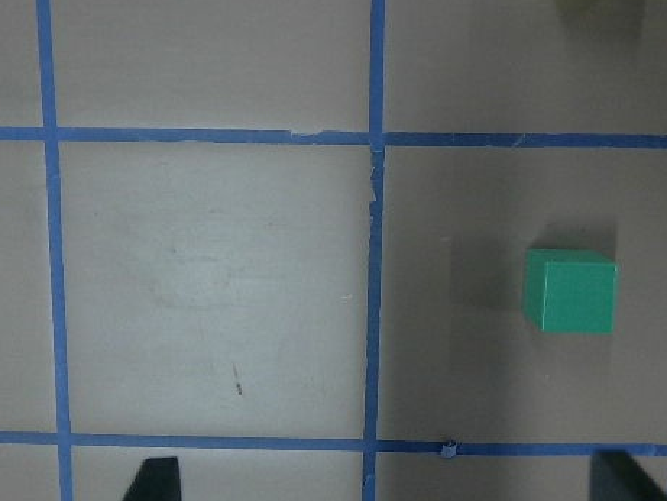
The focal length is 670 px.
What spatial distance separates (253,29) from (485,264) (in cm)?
24.2

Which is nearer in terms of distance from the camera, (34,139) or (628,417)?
(34,139)

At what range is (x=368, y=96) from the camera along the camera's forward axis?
18.95 inches

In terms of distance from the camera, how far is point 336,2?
469mm

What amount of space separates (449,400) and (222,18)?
0.334 meters

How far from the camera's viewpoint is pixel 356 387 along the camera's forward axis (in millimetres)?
525

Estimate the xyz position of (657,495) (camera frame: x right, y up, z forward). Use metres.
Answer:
(0.060, -0.045, 0.125)

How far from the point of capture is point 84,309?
51.6 cm

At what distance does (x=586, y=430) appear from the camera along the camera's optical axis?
0.529 metres

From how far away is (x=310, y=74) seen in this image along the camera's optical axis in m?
0.479

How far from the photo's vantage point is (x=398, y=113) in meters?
0.483

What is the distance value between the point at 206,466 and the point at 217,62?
0.314 metres

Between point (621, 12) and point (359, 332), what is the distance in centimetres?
29.9

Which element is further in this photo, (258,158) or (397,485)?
(397,485)

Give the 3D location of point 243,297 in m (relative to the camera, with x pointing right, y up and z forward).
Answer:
(-0.068, -0.036, 0.512)

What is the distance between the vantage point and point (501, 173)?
1.611 feet

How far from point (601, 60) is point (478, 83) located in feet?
0.291

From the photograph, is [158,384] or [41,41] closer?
[41,41]

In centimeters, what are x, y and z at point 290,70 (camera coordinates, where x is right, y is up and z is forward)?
(-3.1, 13.0, 47.8)

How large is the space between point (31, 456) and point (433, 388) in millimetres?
325

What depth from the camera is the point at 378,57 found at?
1.561ft
